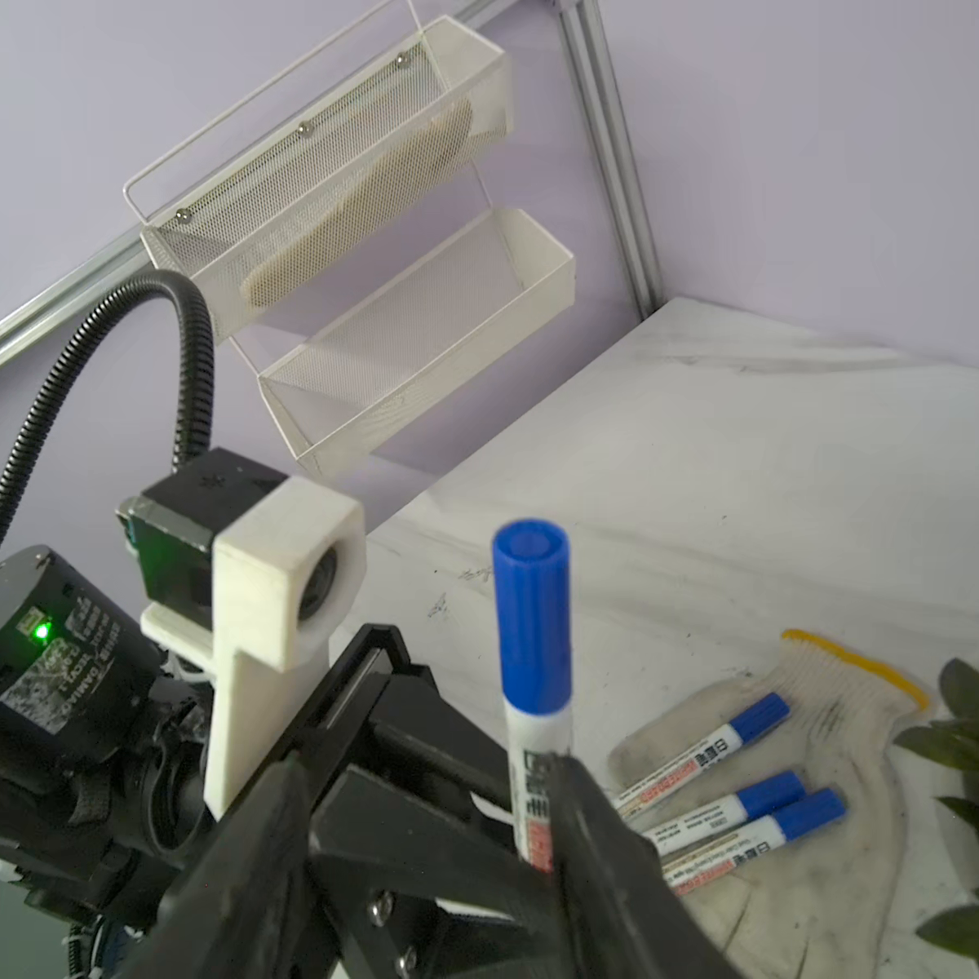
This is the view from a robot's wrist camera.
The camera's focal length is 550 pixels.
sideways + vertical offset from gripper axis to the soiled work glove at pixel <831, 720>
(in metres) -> right by 0.247 metres and down by 0.180 metres
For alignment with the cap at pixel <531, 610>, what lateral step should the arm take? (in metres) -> right by 0.020 metres
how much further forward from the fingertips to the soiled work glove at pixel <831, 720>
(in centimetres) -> 16.4 centimetres
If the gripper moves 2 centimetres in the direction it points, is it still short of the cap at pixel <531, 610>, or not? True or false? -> false
